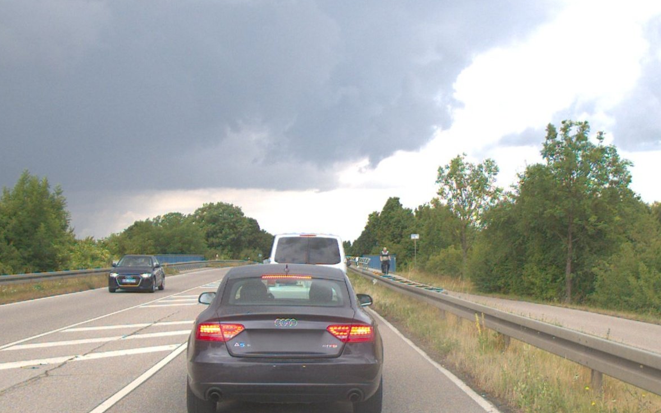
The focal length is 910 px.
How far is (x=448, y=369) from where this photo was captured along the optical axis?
12052 millimetres

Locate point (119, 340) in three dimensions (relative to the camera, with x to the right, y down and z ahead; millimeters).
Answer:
(-3687, 2240, 15765)

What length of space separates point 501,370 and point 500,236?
26.6 metres

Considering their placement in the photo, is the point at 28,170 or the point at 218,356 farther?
the point at 28,170

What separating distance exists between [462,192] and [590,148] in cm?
1493

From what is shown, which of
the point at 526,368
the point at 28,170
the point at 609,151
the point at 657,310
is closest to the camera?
the point at 526,368

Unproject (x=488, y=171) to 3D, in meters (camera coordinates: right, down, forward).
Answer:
(7.88, -1.66, 45.22)

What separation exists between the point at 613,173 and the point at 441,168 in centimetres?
1612

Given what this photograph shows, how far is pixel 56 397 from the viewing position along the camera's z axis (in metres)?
9.55

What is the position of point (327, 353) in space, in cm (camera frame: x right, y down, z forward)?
(-3, 118, 759)

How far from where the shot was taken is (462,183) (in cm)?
4501

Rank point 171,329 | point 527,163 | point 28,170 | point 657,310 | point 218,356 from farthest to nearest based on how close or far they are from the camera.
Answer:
point 28,170, point 527,163, point 657,310, point 171,329, point 218,356

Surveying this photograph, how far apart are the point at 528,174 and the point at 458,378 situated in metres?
21.0

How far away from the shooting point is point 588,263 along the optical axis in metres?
30.8

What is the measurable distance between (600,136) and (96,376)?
2399 cm

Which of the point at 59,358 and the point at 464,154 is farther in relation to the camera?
the point at 464,154

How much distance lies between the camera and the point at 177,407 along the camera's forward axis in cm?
899

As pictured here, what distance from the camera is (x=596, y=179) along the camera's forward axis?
2947 cm

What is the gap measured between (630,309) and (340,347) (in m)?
20.3

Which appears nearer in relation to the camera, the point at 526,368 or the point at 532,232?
the point at 526,368

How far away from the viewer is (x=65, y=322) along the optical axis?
19.7 meters

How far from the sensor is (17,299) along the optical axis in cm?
2790

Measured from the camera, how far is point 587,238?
3091 centimetres
